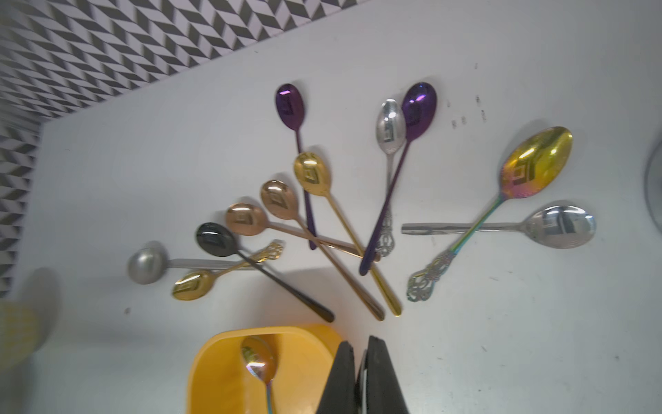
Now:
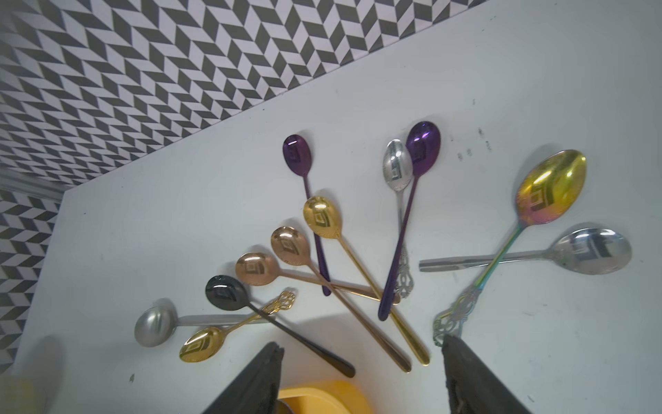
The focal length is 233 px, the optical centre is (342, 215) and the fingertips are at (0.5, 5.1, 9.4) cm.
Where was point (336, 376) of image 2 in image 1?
[317, 320]
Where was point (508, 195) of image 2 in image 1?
[493, 167]
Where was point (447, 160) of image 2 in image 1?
[441, 126]
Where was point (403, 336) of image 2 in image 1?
[380, 290]
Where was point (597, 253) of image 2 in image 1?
[563, 228]
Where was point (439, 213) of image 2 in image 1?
[427, 180]
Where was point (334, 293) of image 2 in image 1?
[320, 247]
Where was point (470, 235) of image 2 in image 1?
[453, 203]
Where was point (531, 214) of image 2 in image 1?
[512, 188]
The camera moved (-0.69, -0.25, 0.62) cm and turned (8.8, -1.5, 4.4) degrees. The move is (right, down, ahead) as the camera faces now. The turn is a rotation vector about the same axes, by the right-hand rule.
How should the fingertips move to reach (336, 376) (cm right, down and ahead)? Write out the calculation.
Match in image 1: (317, 320)
Lens distortion: small
Corrected for the turn = (317, 320) rotated by (-8.8, 1.5, -4.4) degrees = (332, 368)
Shift in y = 368 - 376 = -8 px, too small to triangulate
Depth: about 24.3 cm
Right of the camera: about -0.7 cm
Down from the camera: about 15.7 cm
From the fingertips = (right, down, depth) - fingertips = (-0.7, 15.7, 24.3) - (0.5, 5.1, 9.4) = (-1.2, 10.6, 14.9) cm
Between the fingers? no
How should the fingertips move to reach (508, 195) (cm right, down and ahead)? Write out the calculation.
Match in image 1: (493, 167)
Lens distortion: small, but non-square pixels can throw off triangulation
Depth: about 24.2 cm
Right of the camera: about 17.1 cm
Down from the camera: about -1.9 cm
From the fingertips = (right, down, depth) - fingertips = (17.1, -1.9, 24.2) - (0.5, 5.1, 9.4) = (16.6, -7.0, 14.8) cm
Between the fingers? no
